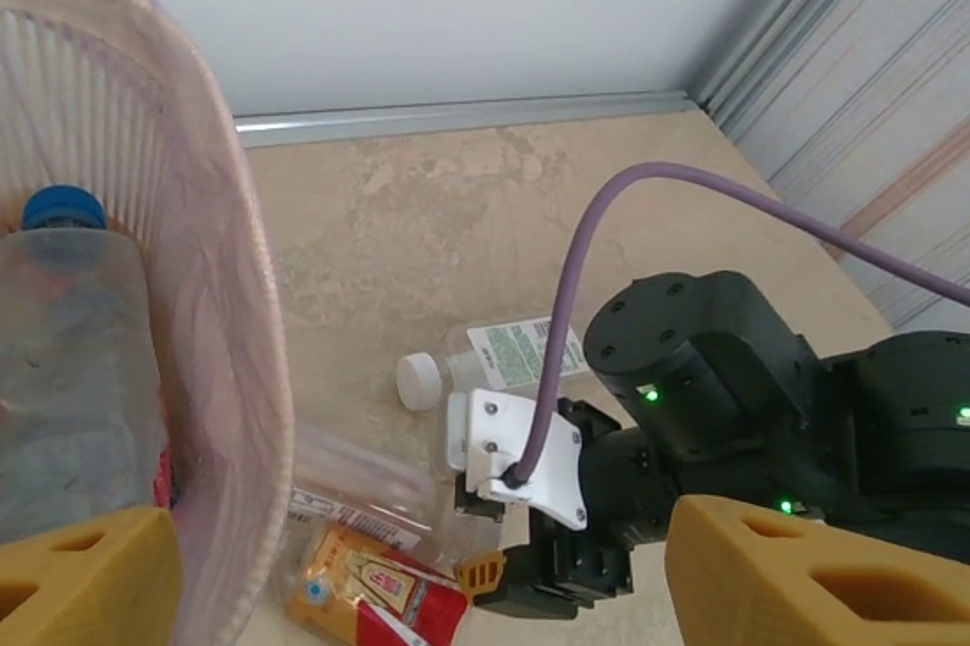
Operator: If this photo were mirrored horizontally, which would appear on the left, the blue-capped bottle at (69, 302) or the white round cap at (415, 373)?
Robot: the white round cap
Operator: Towing the blue-capped bottle at (69, 302) and the white round cap at (415, 373) away from the lens together, is the blue-capped bottle at (69, 302) the trailing one?
Robot: yes
Operator: If the white round cap at (415, 373) and the blue-capped bottle at (69, 302) were accidentally swapped, on which side of the blue-capped bottle at (69, 302) would the white round cap at (415, 373) then be, left or right?
Robot: left
Operator: A shout from the camera bounces off each object. Which of the blue-capped bottle at (69, 302) or the white round cap at (415, 373) sends its echo back slower?
Robot: the white round cap
